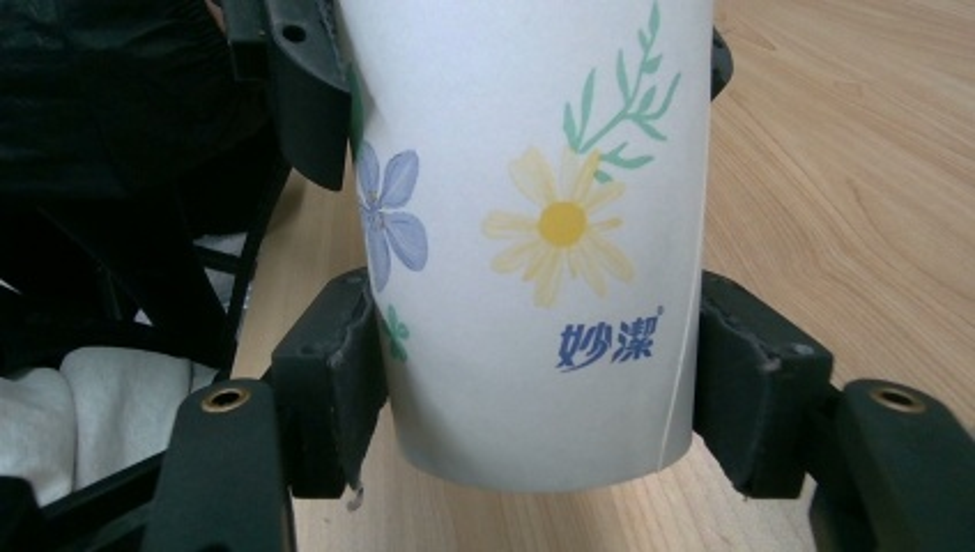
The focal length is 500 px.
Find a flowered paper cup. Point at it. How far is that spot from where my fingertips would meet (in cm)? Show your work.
Where the fingertips would meet: pixel (526, 304), depth ≈ 11.2 cm
Flowered paper cup: pixel (532, 102), depth ≈ 6.5 cm
Forward = object depth - fingertip depth = 6.5 - 11.2 = -4.7 cm
Right of the fingertips ≈ -0.3 cm
Down from the fingertips ≈ -2.9 cm
Distance = √(forward² + right² + down²) = √((-4.7)² + (-0.3)² + (-2.9)²) = 5.5 cm
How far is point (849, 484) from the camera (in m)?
0.062
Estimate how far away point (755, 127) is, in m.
0.314
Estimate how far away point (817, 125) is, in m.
0.300
